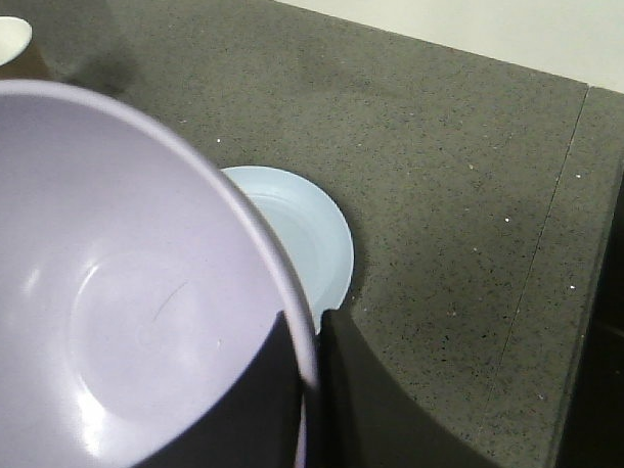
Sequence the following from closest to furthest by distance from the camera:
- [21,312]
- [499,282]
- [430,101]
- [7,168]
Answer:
[7,168] → [21,312] → [499,282] → [430,101]

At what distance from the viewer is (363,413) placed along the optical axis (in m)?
0.075

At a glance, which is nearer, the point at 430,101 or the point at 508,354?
the point at 508,354

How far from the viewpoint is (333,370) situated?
3.50 inches

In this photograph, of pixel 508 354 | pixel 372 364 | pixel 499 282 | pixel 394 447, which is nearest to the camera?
pixel 394 447

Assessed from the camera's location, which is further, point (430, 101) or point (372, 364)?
point (430, 101)

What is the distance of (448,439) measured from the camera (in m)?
0.069

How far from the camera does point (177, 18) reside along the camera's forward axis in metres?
0.744

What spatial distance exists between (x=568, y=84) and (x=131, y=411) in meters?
0.645

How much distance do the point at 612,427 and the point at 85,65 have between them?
2.409 ft

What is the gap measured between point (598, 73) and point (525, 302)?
1.077 ft

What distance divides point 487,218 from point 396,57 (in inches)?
10.75

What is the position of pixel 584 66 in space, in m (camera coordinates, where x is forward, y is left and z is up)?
(0.611, -0.332, 0.204)

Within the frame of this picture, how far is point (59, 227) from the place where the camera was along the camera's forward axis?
0.158 meters

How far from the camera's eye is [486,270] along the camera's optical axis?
0.495m

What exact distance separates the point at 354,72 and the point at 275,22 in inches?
6.22

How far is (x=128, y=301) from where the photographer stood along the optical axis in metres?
0.162

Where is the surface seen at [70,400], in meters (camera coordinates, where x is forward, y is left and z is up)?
(0.163, 0.077, -0.053)

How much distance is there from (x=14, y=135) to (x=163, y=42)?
650mm

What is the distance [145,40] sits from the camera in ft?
2.360

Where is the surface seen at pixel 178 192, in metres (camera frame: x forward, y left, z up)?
(0.143, 0.038, 0.012)

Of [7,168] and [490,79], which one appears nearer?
[7,168]

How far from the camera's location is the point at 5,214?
0.492 feet
